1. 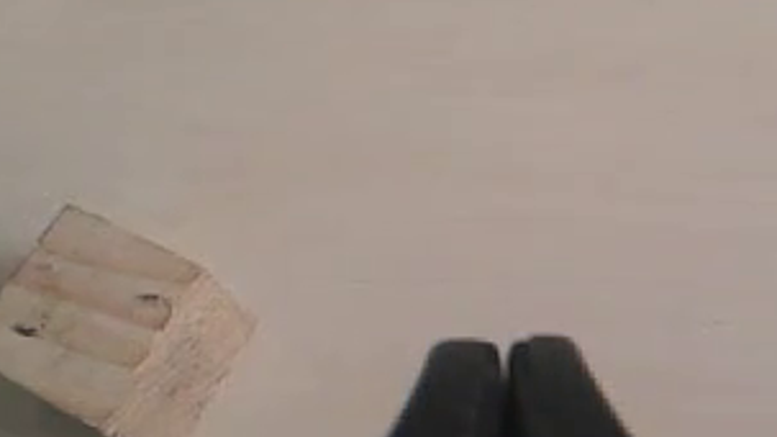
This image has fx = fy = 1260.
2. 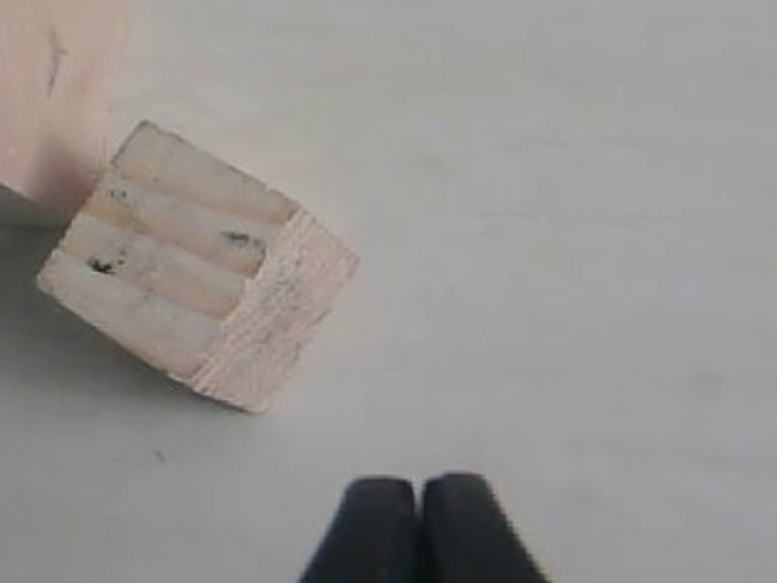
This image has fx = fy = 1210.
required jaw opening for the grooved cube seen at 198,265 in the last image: 6.7 cm.
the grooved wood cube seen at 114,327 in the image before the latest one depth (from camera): 34.7 cm.
